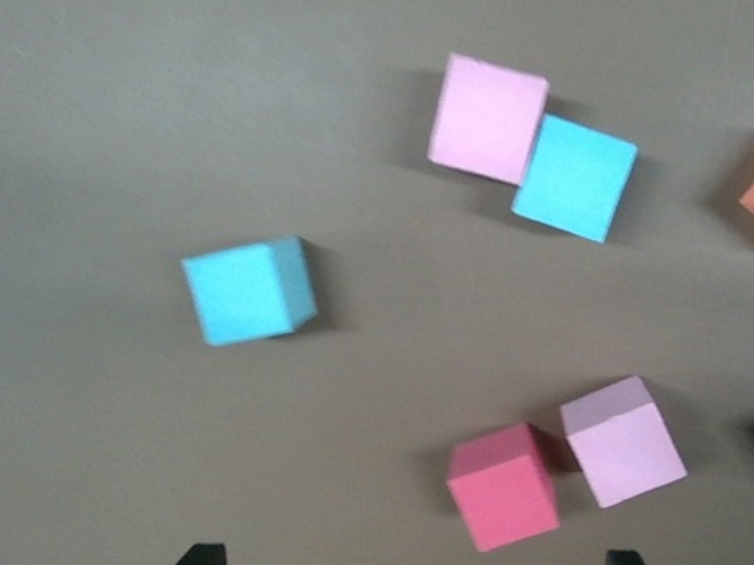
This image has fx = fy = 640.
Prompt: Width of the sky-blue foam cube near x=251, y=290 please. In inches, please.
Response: Roughly 3.2 inches.

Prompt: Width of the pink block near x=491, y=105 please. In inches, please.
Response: Roughly 2.4 inches.

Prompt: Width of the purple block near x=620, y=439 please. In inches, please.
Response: Roughly 2.4 inches.

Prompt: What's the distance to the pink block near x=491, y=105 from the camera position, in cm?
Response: The depth is 38.3 centimeters.

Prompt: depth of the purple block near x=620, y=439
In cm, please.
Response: 43.0 centimeters.

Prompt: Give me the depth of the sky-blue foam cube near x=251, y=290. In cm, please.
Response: Estimated at 41.9 centimeters.

